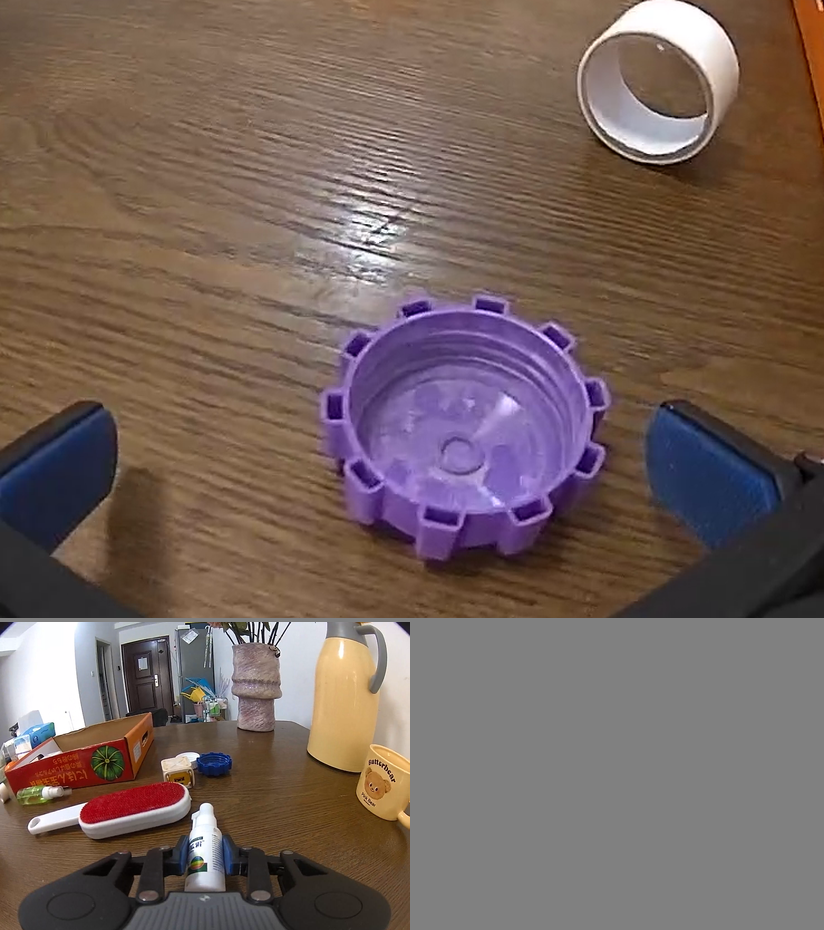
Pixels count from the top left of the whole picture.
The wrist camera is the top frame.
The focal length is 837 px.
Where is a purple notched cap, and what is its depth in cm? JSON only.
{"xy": [463, 455], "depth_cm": 15.4}
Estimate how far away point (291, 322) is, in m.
0.19
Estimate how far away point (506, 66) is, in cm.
28.4
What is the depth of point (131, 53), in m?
0.28
